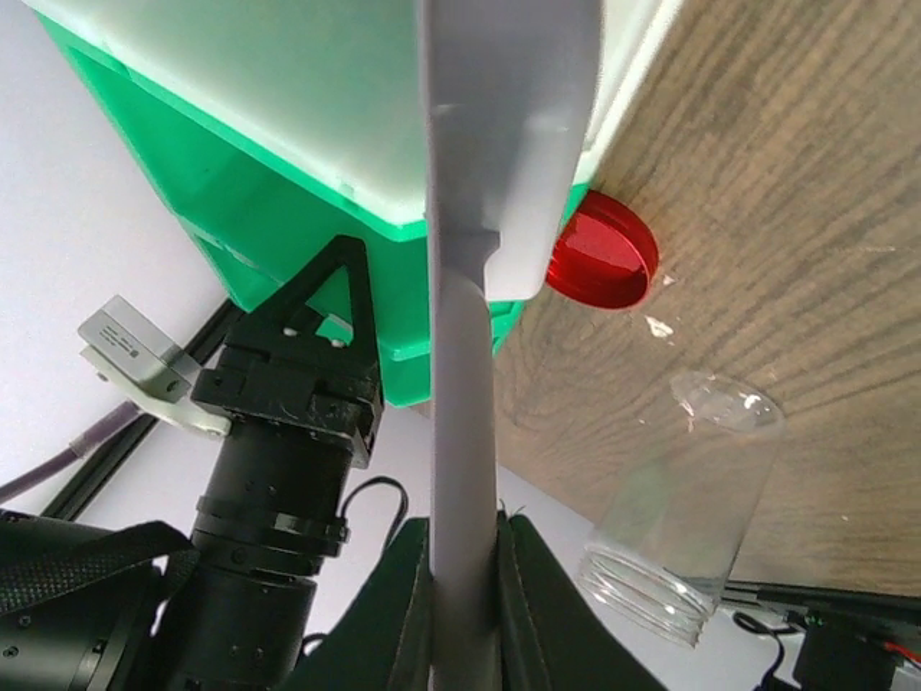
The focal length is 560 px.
(1) Horizontally speaking, is the small white scrap at (659, 330) right of the tool tip?
Solution: yes
(2) Along the direction of approach, how far does the small white scrap at (659, 330) lie ahead of the tips? Answer in a sentence.
Solution: The gripper's remaining advance to be level with the small white scrap at (659, 330) is 18.8 cm.
